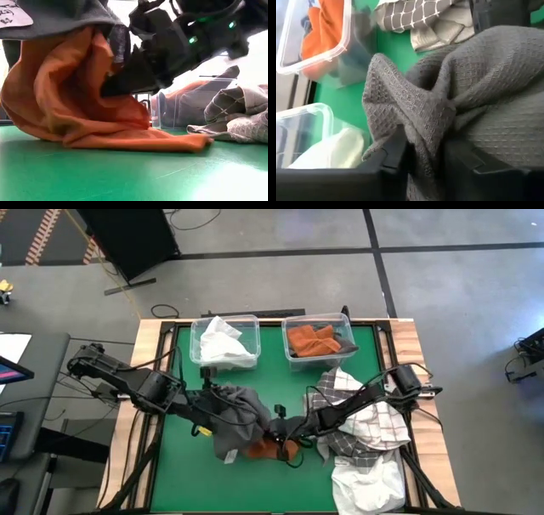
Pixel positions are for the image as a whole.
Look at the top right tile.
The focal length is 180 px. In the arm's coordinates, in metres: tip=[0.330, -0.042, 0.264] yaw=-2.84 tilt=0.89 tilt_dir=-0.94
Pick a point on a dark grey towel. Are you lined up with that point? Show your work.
Dark grey towel: pixel (415, 131)
Going straight down, the gripper lands at: (420, 133)
Offset right in the picture: about 0.005 m (measured in the arm's xy plane; from this camera angle, the point appears left of the landing spot)
Offset up in the picture: about -0.007 m
Picture right, in the arm's axes = (cos(yaw), sin(yaw)) = (cos(-2.84), sin(-2.84)) = (-0.955, -0.297)
Picture up, in the arm's axes = (-sin(yaw), cos(yaw)) = (0.297, -0.955)
Move = offset right * picture right + offset up * picture up = 0.005 * (-0.955, -0.297) + (-0.007) * (0.297, -0.955) = (-0.007, 0.005) m
Target = tip + move = (0.330, -0.042) + (-0.007, 0.005) = (0.323, -0.037) m
Distance to move = sqrt((-0.007)^2 + 0.005^2) = 0.009 m
Lined up (within 0.02 m)? 0.009 < 0.02, so yes
